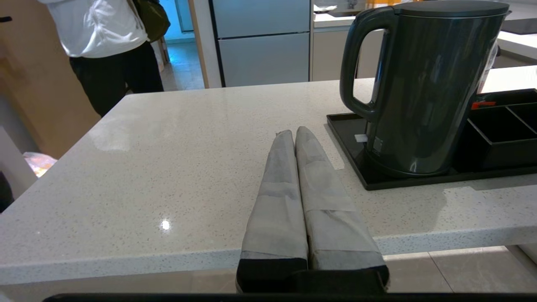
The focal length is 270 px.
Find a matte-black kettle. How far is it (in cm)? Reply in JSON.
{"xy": [441, 32], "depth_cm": 32.2}
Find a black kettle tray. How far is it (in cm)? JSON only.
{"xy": [345, 123], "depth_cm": 61.3}
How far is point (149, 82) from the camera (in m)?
1.622
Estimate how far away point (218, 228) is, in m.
0.377
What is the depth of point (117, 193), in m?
0.450
